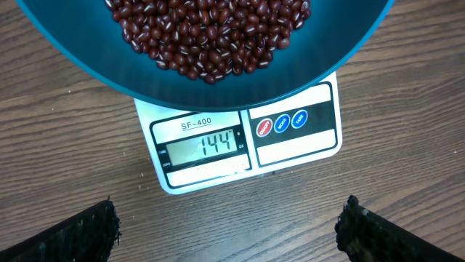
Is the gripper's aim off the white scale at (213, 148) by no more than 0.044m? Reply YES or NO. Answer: YES
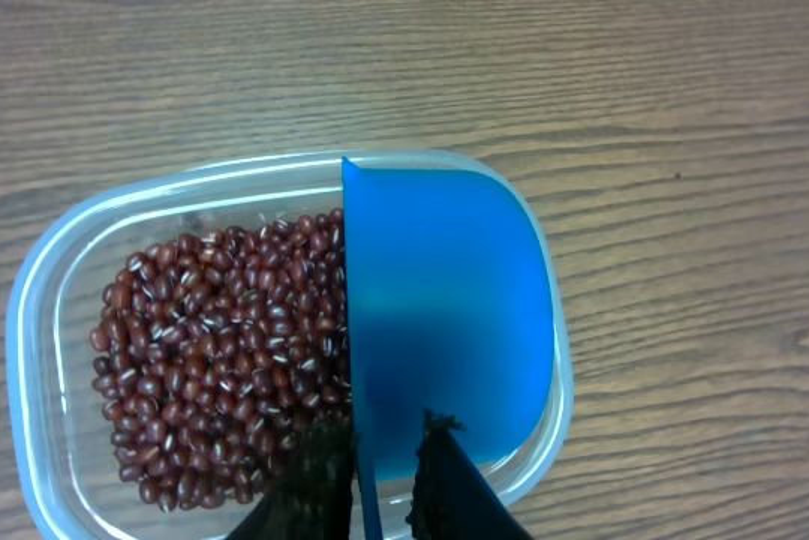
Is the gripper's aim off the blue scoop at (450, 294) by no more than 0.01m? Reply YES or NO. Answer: NO
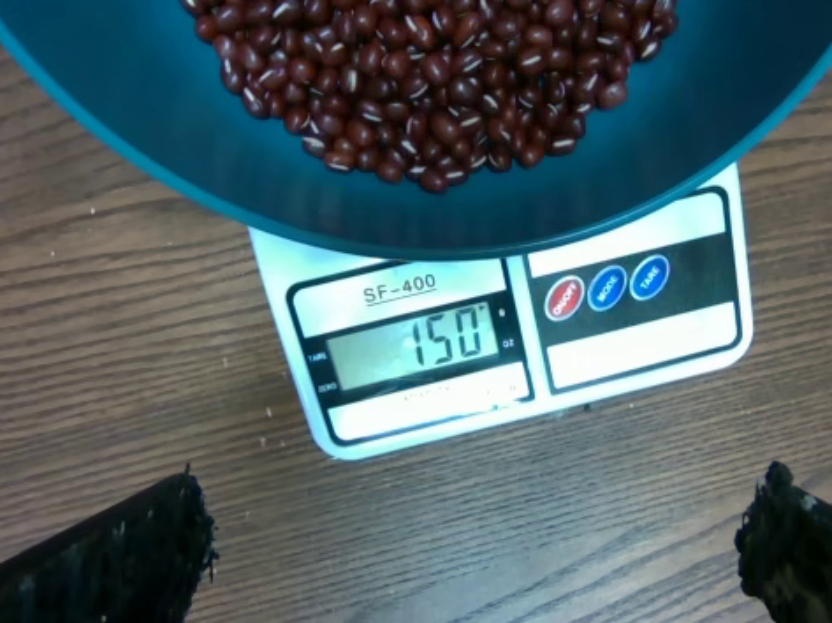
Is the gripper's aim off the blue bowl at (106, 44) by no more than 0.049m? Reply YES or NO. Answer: NO
